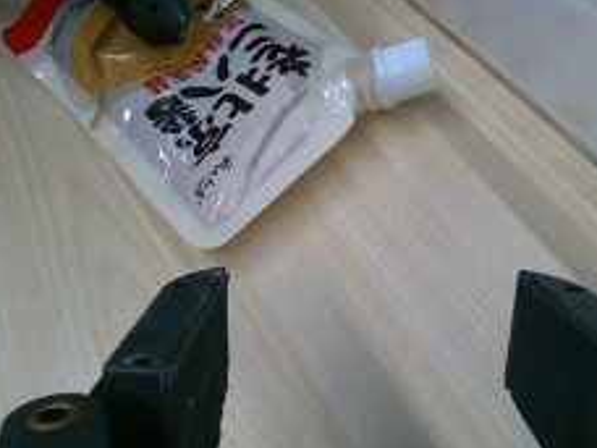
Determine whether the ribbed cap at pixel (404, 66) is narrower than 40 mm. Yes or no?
yes
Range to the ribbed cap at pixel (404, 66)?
about 7.4 in
